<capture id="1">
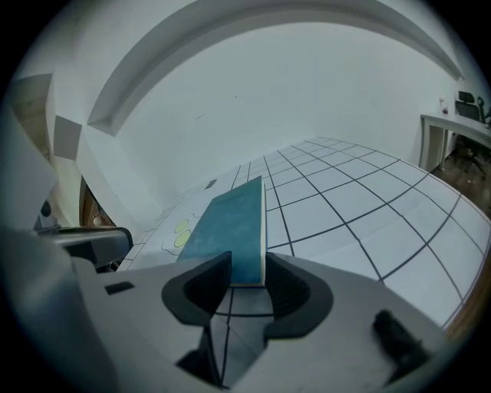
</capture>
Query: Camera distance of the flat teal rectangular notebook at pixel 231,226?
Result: 6.2 in
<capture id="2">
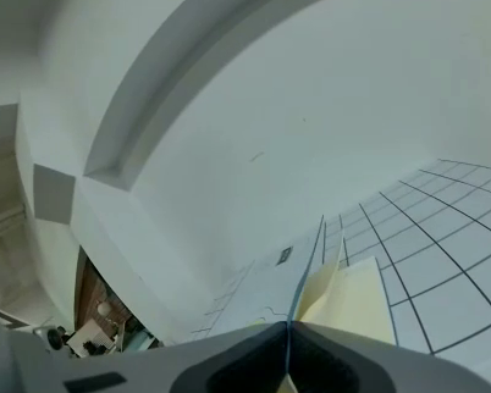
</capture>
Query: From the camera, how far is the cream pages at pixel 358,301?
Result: 6.8 in
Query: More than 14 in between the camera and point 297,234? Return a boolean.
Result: true
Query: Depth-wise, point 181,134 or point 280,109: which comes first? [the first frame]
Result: point 280,109
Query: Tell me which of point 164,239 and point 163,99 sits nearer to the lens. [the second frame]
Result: point 163,99
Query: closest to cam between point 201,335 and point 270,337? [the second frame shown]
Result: point 270,337
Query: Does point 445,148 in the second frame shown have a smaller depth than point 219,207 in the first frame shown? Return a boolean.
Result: false
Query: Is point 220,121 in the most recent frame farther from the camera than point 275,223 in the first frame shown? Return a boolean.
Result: true
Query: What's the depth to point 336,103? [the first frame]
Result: 14.3 in
